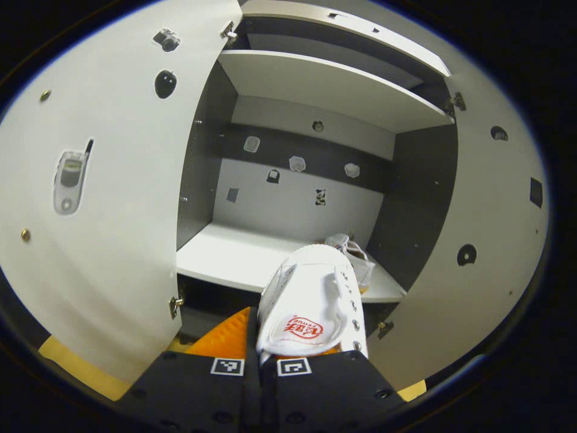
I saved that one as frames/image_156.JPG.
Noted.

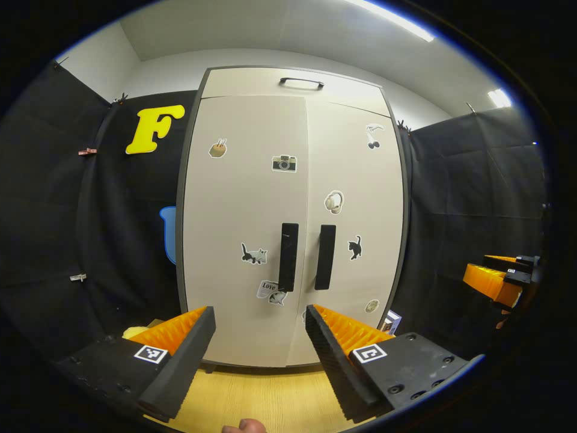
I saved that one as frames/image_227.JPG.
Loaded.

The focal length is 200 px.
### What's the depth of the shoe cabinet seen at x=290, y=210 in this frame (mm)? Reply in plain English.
The distance between the lens and the shoe cabinet seen at x=290, y=210 is 370 mm.

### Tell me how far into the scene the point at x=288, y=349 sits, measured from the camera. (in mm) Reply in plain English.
The point at x=288, y=349 sits 379 mm from the camera.

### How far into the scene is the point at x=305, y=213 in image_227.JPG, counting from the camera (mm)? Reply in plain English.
Along the camera's viewing axis, the point at x=305, y=213 in image_227.JPG is 374 mm out.

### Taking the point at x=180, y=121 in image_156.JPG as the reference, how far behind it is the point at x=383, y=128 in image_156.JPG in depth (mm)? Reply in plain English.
Depth-wise, the point at x=383, y=128 in image_156.JPG exceeds the point at x=180, y=121 in image_156.JPG by 301 mm.

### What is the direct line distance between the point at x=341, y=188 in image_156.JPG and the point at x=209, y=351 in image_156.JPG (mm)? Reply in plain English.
Between the point at x=341, y=188 in image_156.JPG and the point at x=209, y=351 in image_156.JPG, the distance is 530 mm.

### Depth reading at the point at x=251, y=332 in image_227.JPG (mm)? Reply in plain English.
The estimated depth of the point at x=251, y=332 in image_227.JPG from the camera is 368 mm.

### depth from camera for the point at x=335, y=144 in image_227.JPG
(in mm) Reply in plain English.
The z-distance from the camera to the point at x=335, y=144 in image_227.JPG is 383 mm.

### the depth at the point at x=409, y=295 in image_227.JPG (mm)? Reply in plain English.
The z-distance from the camera to the point at x=409, y=295 in image_227.JPG is 780 mm.

